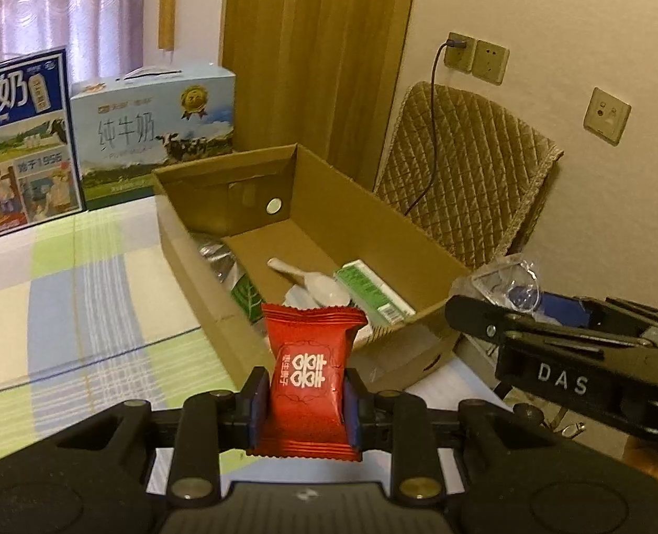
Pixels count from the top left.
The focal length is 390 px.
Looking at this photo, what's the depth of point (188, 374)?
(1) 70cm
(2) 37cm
2
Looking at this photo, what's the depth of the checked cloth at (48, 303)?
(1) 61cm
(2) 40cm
2
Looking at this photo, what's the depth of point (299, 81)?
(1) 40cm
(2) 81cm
2
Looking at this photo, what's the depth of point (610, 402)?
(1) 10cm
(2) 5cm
1
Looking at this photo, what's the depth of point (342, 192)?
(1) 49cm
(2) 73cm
1
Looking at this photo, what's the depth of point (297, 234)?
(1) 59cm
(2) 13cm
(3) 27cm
1
